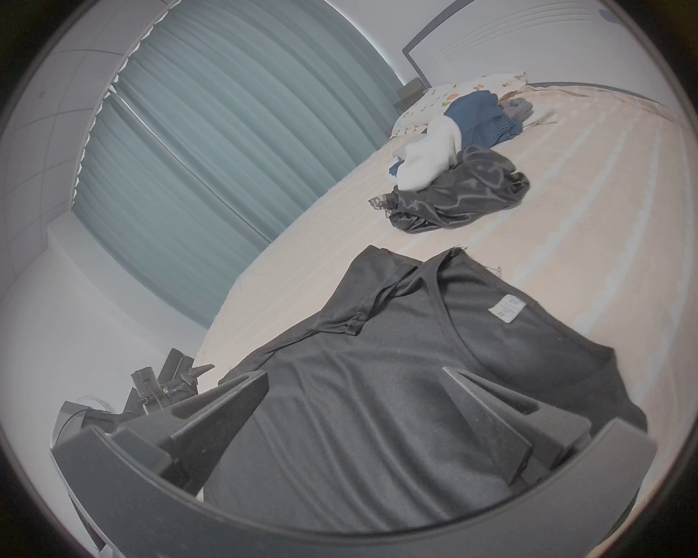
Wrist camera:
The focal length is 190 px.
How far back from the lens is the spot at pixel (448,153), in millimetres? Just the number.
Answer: 254
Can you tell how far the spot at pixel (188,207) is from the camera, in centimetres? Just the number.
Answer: 129.0
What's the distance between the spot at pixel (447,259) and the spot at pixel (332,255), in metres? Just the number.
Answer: 0.289
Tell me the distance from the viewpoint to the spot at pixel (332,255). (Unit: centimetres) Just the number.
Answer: 45.0
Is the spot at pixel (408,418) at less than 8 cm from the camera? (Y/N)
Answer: N.
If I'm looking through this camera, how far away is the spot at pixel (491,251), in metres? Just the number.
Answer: 0.187
